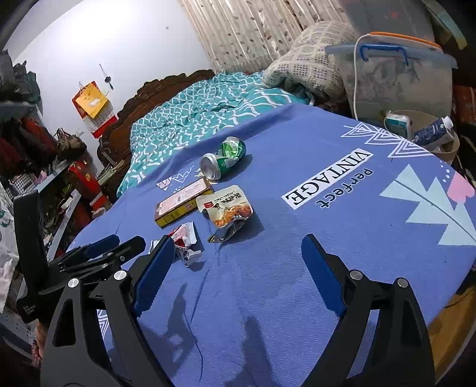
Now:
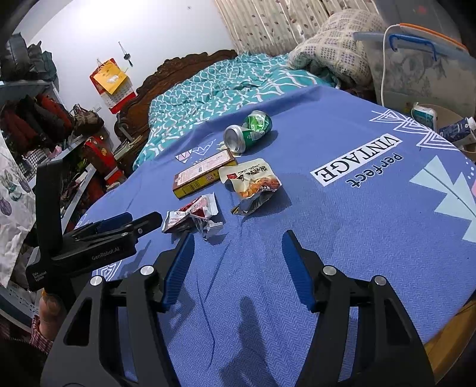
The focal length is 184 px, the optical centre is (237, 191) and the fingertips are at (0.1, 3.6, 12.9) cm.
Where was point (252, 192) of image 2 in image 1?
[227, 220]
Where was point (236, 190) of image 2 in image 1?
[212, 219]
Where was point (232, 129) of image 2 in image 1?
[207, 157]
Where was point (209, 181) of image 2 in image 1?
[188, 209]
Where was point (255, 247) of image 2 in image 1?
[232, 272]
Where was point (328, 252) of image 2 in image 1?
[299, 272]
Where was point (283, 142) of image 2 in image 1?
[258, 166]
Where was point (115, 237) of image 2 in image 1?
[97, 268]
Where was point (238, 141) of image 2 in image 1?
[214, 169]
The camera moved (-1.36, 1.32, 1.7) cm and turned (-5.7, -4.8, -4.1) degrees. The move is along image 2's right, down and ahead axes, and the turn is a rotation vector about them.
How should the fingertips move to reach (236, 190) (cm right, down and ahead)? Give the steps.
Same point in image 1: (212, 219)
Lens distortion: small
Without the rotation = (212, 219) rotated by (5.7, 4.8, 4.1) degrees = (226, 199)
Parallax in x = 226 - 236 = -10 px
Pixels from centre = 226 - 237 = -11 px
Depth = (focal length × move right - pixels from centre × move ahead) / parallax = (184 × (-1.36) - (-11) × 1.7) / (-10) = (-250.24 - (-18.7)) / (-10) = -231.54 / (-10) = 23.2 cm
Right of the camera = (x - centre x) × depth / focal length = (236 - 237) × 23.2 / 184 = -0.1 cm
Down from the camera = (y - centre y) × depth / focal length = (190 - 191) × 23.2 / 184 = -0.1 cm
From the fingertips = (right, down, depth) - fingertips = (-0.1, -0.1, 23.2) - (0.1, 3.6, 12.9) = (-0.2, -3.7, 10.3) cm
Between the fingers? no
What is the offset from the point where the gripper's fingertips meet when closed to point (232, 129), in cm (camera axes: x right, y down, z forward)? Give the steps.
Same point in image 1: (207, 157)
Lens distortion: small
Without the rotation = (207, 157) rotated by (5.7, 4.8, 4.1) degrees = (225, 137)
Parallax in y = 137 - 129 = 8 px, too small to triangulate
Estimated depth ≈ 33.9 cm
Right of the camera ≈ -1.0 cm
Down from the camera ≈ -12.0 cm
From the fingertips = (right, down, depth) - fingertips = (-1.0, -12.0, 33.9) - (0.1, 3.6, 12.9) = (-1.1, -15.6, 21.0) cm
Between the fingers? no
